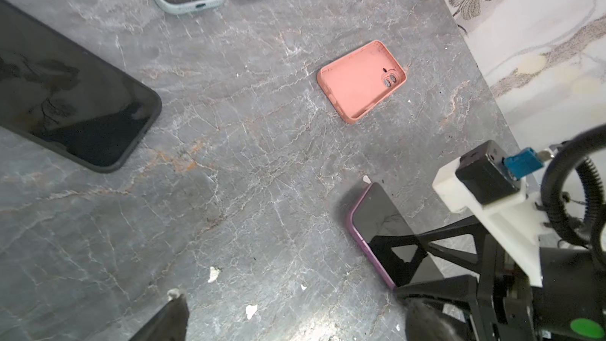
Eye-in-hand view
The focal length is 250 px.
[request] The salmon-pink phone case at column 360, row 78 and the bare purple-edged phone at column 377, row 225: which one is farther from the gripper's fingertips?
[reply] salmon-pink phone case
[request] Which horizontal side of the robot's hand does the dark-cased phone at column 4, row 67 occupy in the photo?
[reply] left
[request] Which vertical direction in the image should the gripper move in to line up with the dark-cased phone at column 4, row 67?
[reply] up
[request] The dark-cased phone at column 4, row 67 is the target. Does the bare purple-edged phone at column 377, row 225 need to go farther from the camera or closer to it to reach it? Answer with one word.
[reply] closer
